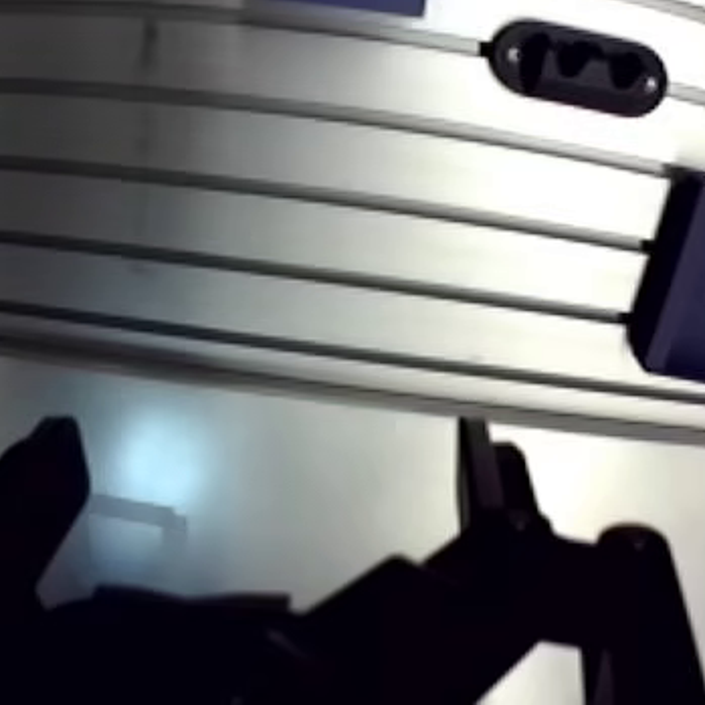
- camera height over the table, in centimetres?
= 44.8
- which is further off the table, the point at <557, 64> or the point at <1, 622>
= point at <1, 622>
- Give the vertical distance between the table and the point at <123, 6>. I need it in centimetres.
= 0.0
